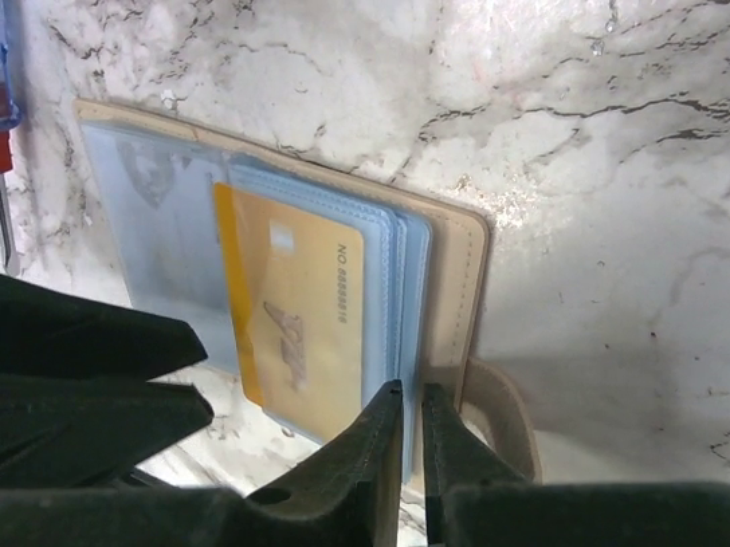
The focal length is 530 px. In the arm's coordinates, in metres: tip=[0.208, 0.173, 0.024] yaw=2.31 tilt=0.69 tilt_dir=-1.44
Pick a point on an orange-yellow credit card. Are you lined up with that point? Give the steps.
Orange-yellow credit card: at (293, 262)
Going straight down, the gripper lands at: (435, 375)
Gap right in the image ~ -0.039 m
Gap up in the image ~ 0.033 m
Image right, in the arm's axes = (cos(yaw), sin(yaw)) = (cos(2.31), sin(2.31)) = (-0.674, 0.739)
Image up, in the arm's axes = (-sin(yaw), cos(yaw)) = (-0.739, -0.674)
Move = gap right * image right + gap up * image up = -0.039 * (-0.674, 0.739) + 0.033 * (-0.739, -0.674) = (0.002, -0.051) m
Goal = tip + move = (0.208, 0.173) + (0.002, -0.051) = (0.210, 0.122) m
Length of the move = sqrt(0.002**2 + (-0.051)**2) = 0.051 m
Lined up (within 0.02 m)? 0.051 >= 0.02, so no
